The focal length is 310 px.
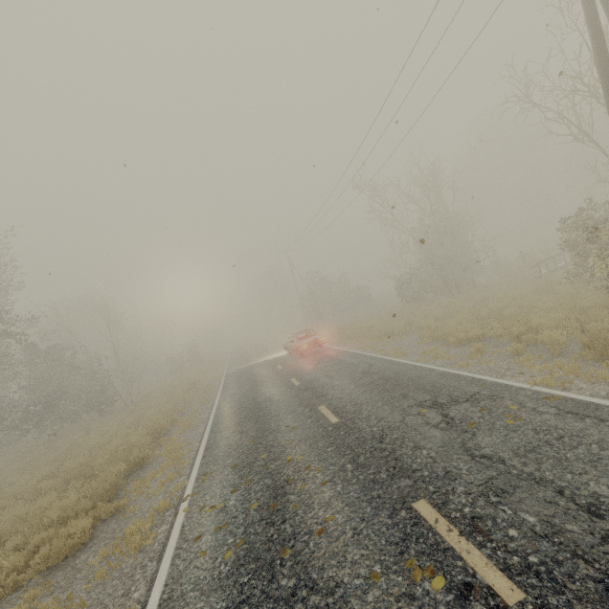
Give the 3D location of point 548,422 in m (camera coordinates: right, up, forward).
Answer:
(3.83, -1.86, 4.82)

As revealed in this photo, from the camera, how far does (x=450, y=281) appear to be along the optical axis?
79.9 feet

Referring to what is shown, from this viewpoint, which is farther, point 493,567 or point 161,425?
point 161,425

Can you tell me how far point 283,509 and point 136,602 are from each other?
90.7 inches

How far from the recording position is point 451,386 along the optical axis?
740 cm

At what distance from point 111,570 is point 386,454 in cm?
511

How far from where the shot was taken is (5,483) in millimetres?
13524

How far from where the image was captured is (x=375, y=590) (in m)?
3.07

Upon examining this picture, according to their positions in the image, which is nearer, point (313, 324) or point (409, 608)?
point (409, 608)

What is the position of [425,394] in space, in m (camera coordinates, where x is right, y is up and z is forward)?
(2.91, -2.17, 7.35)

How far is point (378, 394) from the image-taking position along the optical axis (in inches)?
326

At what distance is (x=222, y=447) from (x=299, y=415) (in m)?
2.30

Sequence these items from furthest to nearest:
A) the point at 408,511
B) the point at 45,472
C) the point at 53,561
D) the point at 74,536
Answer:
the point at 45,472 → the point at 74,536 → the point at 53,561 → the point at 408,511

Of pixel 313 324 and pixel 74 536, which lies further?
pixel 313 324

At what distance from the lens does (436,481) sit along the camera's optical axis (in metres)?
4.29

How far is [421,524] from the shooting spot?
144 inches

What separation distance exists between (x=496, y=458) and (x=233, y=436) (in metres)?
7.04

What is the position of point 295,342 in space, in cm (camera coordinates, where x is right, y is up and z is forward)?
(-57, -239, 1930)

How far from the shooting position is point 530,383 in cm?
643

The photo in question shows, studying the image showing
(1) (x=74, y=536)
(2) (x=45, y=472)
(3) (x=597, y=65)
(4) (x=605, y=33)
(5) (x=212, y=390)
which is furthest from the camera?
(5) (x=212, y=390)
